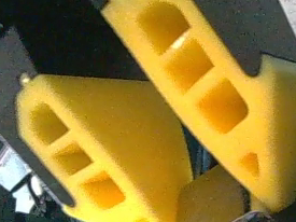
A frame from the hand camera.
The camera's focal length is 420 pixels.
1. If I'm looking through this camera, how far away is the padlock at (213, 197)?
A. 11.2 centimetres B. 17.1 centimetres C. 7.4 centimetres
A. 11.2 centimetres
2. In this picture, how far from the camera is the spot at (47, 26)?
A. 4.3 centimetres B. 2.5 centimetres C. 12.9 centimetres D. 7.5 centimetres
C. 12.9 centimetres
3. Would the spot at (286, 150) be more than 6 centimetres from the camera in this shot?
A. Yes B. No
A. Yes
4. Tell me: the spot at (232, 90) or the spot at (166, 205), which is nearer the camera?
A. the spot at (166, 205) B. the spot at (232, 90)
B. the spot at (232, 90)
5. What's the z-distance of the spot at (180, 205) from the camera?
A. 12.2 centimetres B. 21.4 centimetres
A. 12.2 centimetres
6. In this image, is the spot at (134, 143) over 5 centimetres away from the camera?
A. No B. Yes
B. Yes
